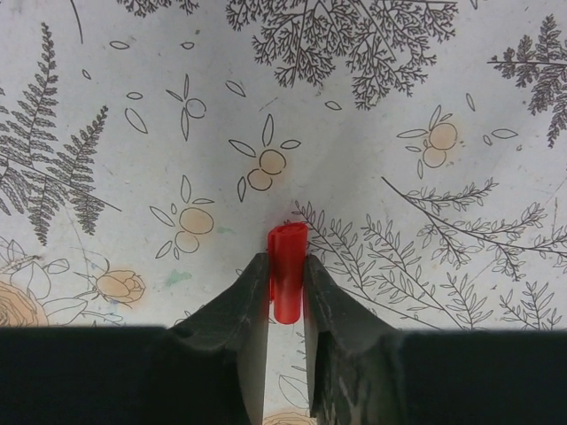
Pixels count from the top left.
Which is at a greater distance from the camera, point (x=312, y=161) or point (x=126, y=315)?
point (x=126, y=315)
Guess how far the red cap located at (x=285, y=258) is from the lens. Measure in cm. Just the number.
14.3
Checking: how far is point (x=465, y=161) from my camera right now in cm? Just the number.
13.8
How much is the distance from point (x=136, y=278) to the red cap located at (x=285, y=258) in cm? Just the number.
6.2
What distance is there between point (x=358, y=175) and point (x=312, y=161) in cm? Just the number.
1.8
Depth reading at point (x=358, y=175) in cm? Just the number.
13.9
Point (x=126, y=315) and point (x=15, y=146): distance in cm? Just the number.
7.7
